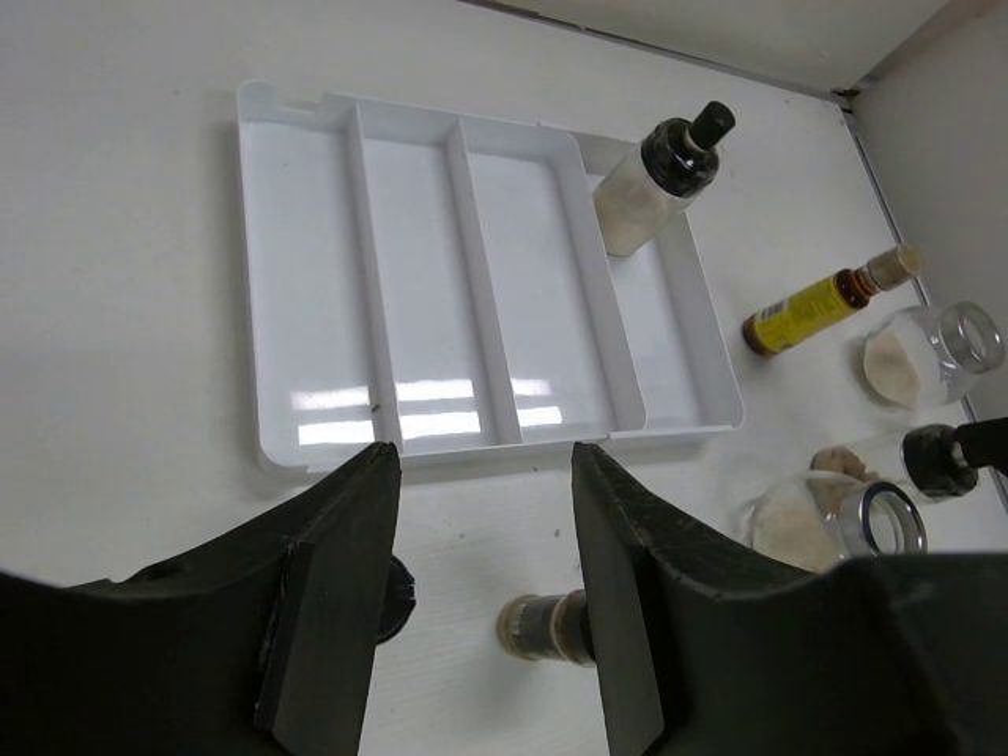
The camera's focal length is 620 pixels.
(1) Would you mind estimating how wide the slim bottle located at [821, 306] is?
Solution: ~3.7 centimetres
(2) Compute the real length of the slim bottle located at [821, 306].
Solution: ~15.6 centimetres
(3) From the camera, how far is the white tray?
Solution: ~44.6 centimetres
